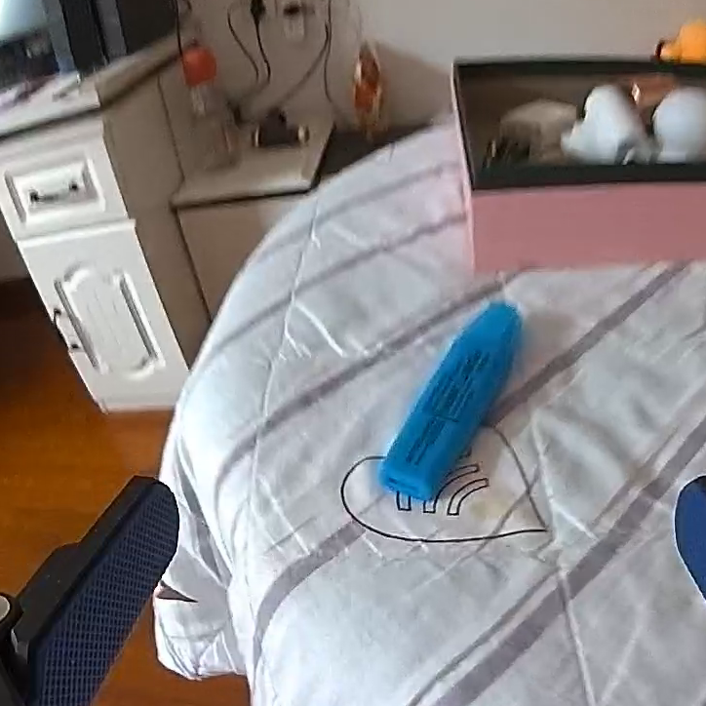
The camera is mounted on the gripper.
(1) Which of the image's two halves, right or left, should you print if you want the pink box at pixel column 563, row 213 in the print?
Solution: Right
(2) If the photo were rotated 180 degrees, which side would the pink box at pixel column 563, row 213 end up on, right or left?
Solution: Left
